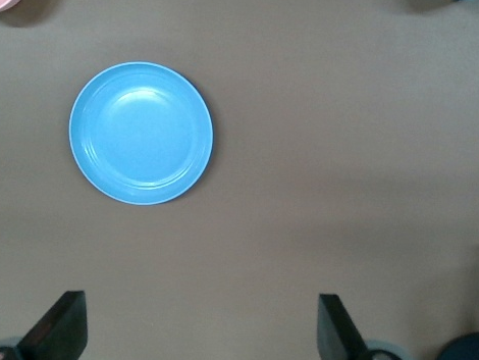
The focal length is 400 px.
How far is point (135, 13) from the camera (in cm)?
53.4
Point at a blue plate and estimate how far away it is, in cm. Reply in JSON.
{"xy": [140, 126], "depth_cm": 55.8}
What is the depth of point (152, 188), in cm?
57.0
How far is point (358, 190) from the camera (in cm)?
57.9
